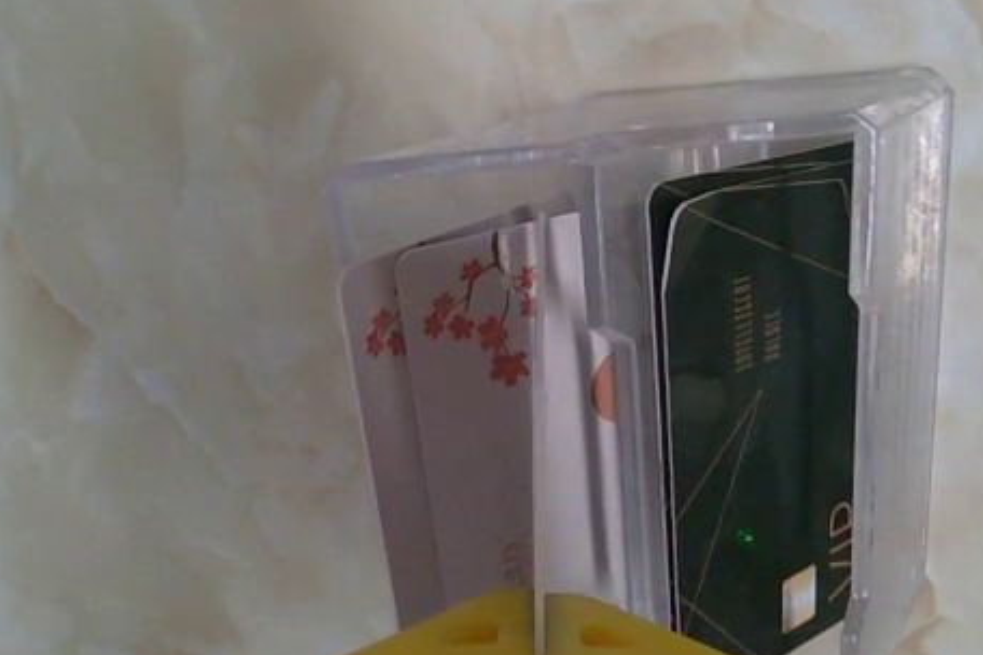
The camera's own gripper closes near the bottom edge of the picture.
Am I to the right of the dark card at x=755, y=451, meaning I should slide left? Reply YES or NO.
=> NO
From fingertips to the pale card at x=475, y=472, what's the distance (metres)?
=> 0.034m
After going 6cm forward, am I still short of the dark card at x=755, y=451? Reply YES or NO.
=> NO
